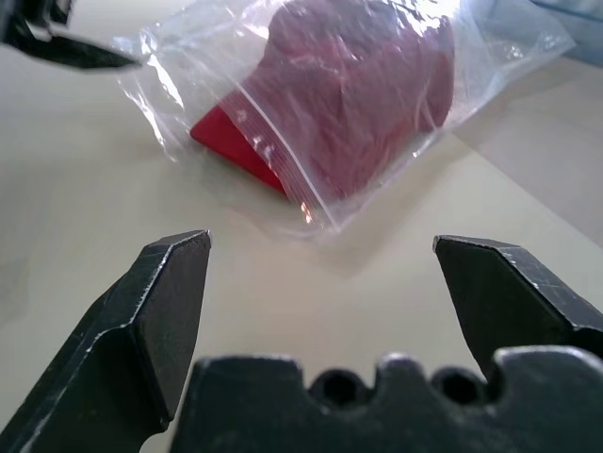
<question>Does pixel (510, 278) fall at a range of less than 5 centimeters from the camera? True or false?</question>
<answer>false</answer>
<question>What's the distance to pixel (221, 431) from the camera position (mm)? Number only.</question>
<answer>43</answer>
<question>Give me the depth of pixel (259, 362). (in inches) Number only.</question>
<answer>2.1</answer>
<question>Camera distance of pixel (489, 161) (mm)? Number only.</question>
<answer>278</answer>
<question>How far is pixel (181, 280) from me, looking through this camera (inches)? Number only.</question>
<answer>3.1</answer>
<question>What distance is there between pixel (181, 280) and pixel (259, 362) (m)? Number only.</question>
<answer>0.032</answer>
